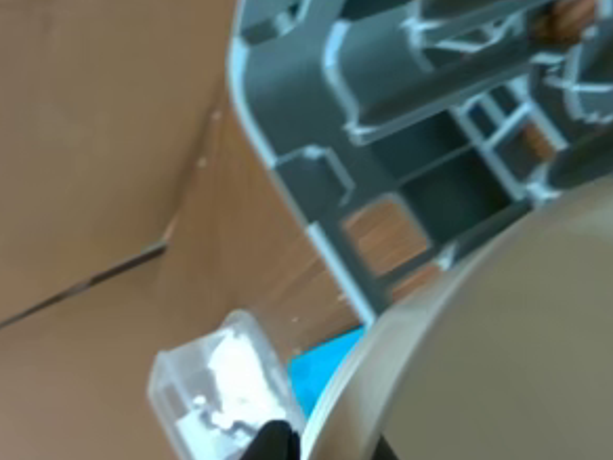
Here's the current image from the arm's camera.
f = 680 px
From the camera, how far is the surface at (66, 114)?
Its depth is about 468 millimetres.
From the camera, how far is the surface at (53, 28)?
Its depth is about 368 millimetres.
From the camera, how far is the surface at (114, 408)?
Its depth is about 1127 millimetres.
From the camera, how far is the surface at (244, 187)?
Its depth is about 600 millimetres.
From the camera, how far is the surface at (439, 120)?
Its depth is about 279 millimetres.
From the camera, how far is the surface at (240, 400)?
Its depth is about 785 millimetres.
